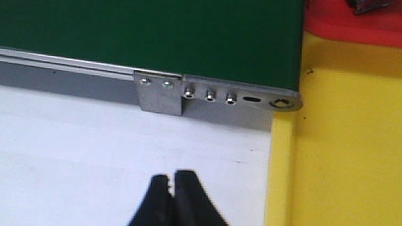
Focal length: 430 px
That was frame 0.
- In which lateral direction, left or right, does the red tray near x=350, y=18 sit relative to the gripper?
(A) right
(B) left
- (A) right
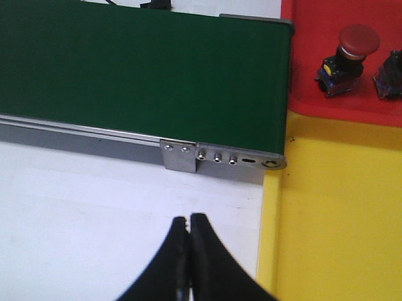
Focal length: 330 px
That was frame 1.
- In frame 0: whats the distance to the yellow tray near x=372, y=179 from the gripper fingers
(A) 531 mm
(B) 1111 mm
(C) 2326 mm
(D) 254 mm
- (D) 254 mm
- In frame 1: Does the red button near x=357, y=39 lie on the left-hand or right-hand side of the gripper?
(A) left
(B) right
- (B) right
